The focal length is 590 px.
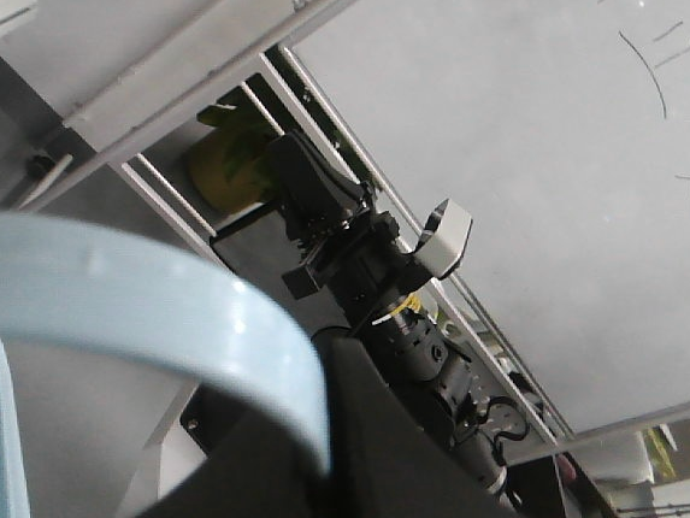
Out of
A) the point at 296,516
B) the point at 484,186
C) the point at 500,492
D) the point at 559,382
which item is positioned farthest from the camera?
the point at 559,382

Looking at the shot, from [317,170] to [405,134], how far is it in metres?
0.683

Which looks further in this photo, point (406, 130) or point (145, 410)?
point (145, 410)

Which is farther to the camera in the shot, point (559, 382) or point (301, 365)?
point (559, 382)

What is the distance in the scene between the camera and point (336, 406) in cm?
9.5

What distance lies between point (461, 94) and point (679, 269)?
577mm

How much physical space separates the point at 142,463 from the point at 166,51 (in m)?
1.106

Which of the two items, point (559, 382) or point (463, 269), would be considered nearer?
point (463, 269)

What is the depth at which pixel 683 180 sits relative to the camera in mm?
1077

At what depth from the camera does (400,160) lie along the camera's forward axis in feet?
3.602

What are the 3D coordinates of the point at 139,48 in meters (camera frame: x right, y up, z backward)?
(-0.485, 0.495, -1.373)

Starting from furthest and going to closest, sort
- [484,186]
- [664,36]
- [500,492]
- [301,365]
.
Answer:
[484,186]
[664,36]
[500,492]
[301,365]

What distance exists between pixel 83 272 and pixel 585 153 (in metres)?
1.109

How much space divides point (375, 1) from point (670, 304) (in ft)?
2.811

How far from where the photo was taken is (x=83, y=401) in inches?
52.27

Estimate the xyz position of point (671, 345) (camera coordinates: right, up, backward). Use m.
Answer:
(0.703, -0.185, -1.332)

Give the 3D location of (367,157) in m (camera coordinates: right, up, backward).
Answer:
(0.043, 0.189, -1.100)

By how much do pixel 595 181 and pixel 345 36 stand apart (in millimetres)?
519

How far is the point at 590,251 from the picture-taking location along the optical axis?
3.907 feet

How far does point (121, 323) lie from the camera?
65 millimetres

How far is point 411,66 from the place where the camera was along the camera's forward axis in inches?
39.03

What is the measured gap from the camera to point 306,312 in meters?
0.448

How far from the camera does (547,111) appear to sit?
1019 millimetres
